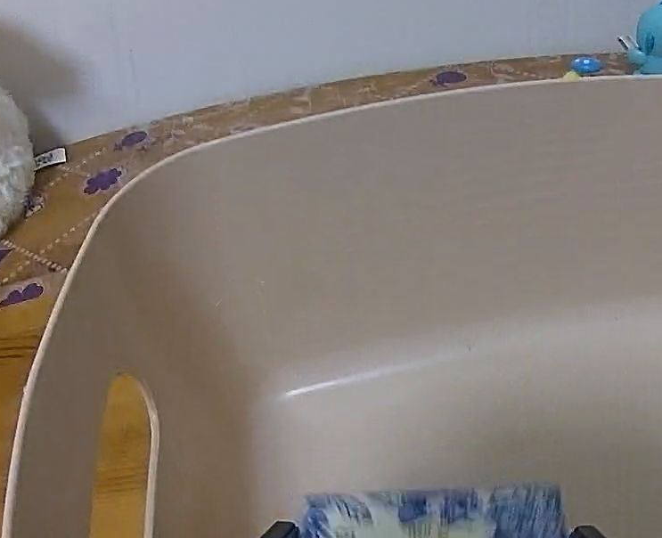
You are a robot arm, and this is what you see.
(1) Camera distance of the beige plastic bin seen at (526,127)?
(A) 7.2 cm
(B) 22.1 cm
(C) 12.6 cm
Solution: (B) 22.1 cm
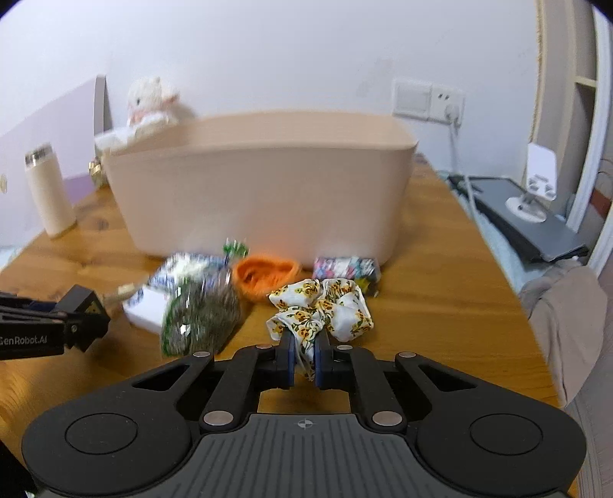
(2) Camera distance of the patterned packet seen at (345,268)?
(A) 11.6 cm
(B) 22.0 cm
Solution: (B) 22.0 cm
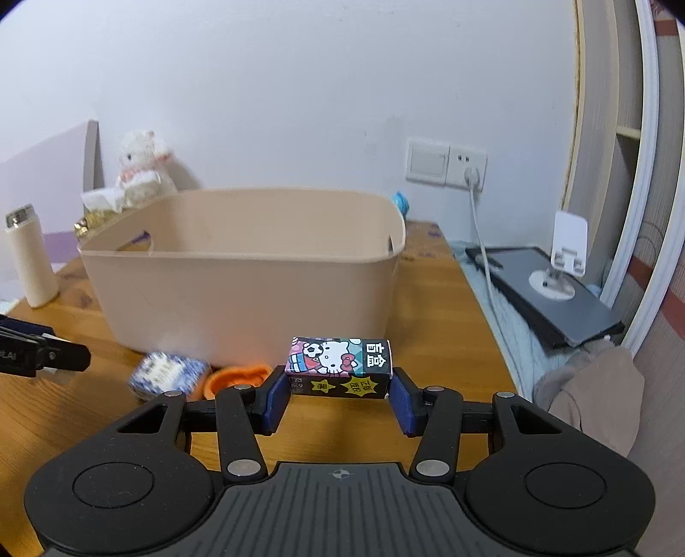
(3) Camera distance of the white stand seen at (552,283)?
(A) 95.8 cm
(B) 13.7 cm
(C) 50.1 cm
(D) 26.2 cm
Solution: (C) 50.1 cm
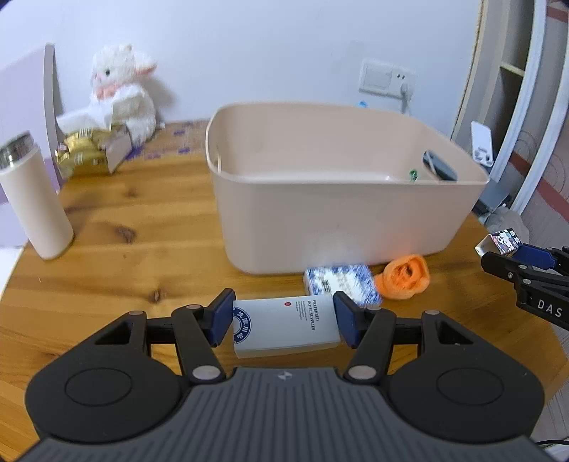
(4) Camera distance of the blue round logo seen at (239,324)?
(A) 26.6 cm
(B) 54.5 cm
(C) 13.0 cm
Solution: (C) 13.0 cm
